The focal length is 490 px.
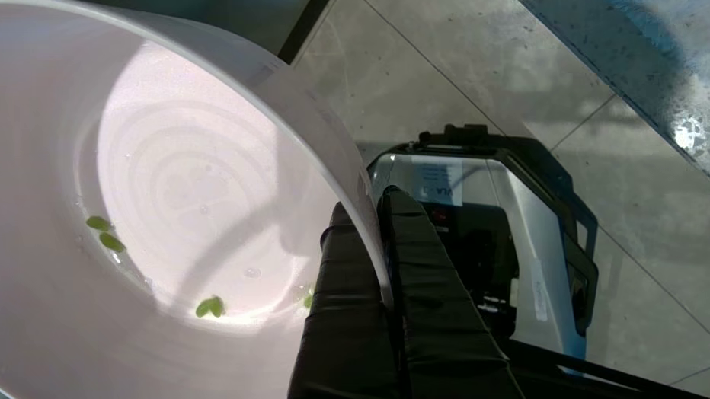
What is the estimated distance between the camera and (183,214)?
153mm

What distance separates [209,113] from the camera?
13.5 cm

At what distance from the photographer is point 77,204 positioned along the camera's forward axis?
0.155m

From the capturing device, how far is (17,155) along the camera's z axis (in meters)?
0.139

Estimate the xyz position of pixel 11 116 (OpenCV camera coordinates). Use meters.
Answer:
(-0.095, -0.023, 0.133)

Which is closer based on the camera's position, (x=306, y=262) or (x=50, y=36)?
(x=50, y=36)

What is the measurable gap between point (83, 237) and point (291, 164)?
0.078 m

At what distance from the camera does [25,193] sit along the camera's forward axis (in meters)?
0.145

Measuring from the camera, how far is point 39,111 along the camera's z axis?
0.136 meters

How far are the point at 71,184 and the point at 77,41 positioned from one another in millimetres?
49

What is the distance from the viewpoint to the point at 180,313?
17.0 cm

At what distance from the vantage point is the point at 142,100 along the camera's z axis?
5.40 inches

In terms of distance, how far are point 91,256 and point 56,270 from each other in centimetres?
1.1

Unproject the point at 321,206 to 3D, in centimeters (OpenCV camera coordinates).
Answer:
(-1.0, 0.2, 14.4)

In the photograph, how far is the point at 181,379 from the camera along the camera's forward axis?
160 millimetres

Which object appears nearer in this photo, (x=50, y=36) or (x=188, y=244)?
(x=50, y=36)

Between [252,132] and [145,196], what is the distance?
0.045 metres

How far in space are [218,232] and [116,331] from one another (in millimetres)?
51

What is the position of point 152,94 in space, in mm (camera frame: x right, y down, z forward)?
(-56, -29, 136)

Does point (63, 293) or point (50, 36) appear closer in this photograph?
point (50, 36)
